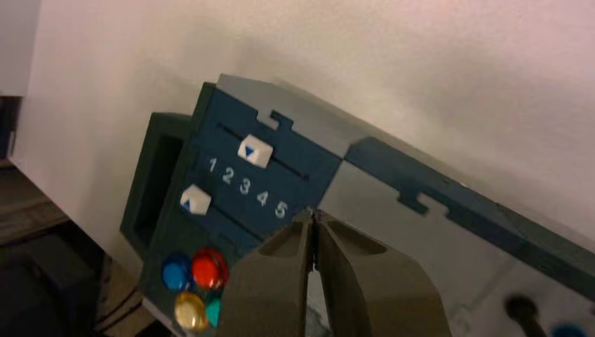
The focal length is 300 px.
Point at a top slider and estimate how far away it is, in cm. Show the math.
Position in the image: (255, 150)
Opposite edges: (241, 143), (269, 159)
Size in pixels = √((269 - 241)² + (159 - 143)²) = 32 px
Real size ≈ 2.1 cm
Distance from the camera = focal length · real size / size in pixels = 300 · 2.1 / 32 = 19.7 cm
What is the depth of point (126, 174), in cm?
38.8
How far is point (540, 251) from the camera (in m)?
0.147
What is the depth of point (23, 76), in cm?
44.0
